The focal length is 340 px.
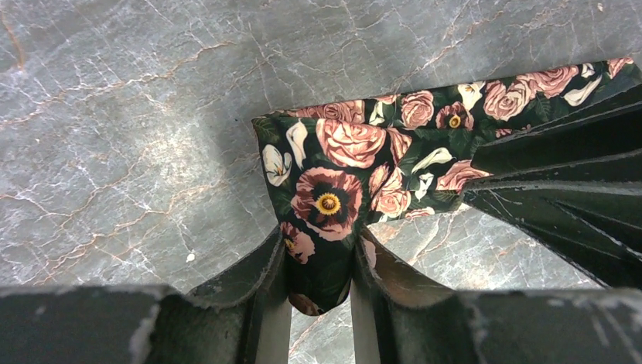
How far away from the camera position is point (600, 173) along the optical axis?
105 mm

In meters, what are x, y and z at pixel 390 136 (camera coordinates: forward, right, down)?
(0.108, 0.023, -0.015)

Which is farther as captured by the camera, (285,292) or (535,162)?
(535,162)

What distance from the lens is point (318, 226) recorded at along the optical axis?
10.0 cm

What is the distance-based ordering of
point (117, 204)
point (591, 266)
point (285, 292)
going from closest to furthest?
point (285, 292), point (591, 266), point (117, 204)

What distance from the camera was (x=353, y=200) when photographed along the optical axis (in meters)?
0.103

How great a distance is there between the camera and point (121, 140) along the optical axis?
0.149 meters

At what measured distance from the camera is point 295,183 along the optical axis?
0.102m

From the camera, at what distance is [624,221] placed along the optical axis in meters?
0.114

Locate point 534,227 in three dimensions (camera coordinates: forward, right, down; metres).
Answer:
(0.140, 0.091, 0.019)

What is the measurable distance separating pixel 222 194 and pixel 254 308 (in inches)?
4.37

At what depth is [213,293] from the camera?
70mm

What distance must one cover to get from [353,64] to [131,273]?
149 mm

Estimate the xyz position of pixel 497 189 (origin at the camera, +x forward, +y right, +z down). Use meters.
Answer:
(0.135, 0.072, 0.003)

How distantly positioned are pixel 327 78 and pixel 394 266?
10.6 centimetres

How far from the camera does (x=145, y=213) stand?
0.158 meters

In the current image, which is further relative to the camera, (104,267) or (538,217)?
(104,267)

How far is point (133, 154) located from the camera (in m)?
0.151

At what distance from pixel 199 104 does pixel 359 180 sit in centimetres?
9.0

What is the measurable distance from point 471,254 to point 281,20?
0.572 ft

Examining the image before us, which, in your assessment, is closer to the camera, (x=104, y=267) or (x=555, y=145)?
(x=555, y=145)

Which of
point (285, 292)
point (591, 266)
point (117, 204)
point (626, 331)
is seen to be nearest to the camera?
point (626, 331)

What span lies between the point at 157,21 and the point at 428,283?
0.146 meters
